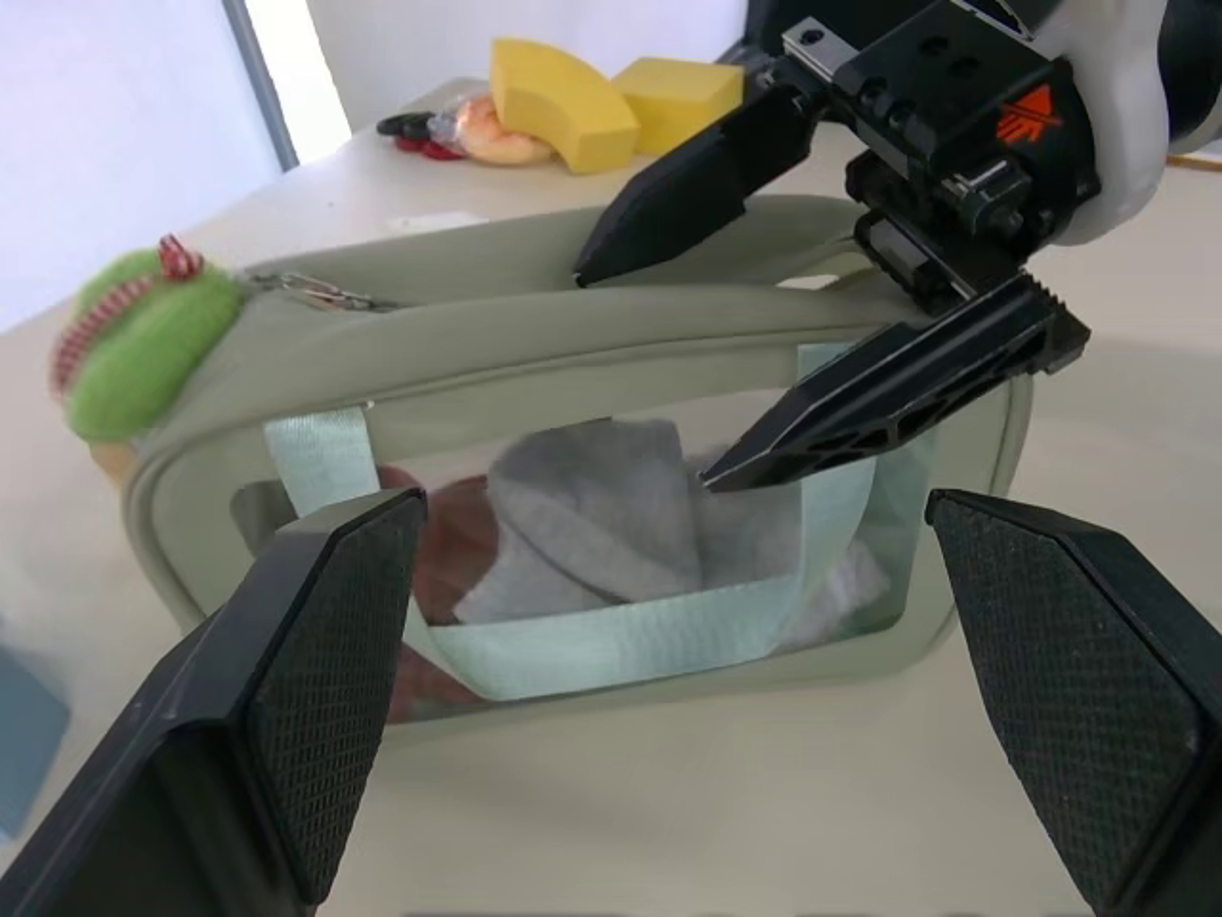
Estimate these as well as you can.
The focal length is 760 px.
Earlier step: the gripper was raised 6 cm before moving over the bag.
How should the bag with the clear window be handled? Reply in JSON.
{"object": "bag with clear window", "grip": "gentle pinch on the fabric rim or a strap", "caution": "keep it upright so the contents stay inside"}
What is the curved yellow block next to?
It is next to another yellow block, at the back of the table.
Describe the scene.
A grey-green bag with a clear window and pale straps sits on a white table, with soft-looking items visible inside. A black two-fingered gripper reaches over it, while another pair of dark gripper fingers frames the near edge of the view. Yellow blocks and a few small items lie at the back of the table.
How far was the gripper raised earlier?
The gripper was raised 6 cm.
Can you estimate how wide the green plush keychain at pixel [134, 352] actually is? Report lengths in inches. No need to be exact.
2 in, roughly.
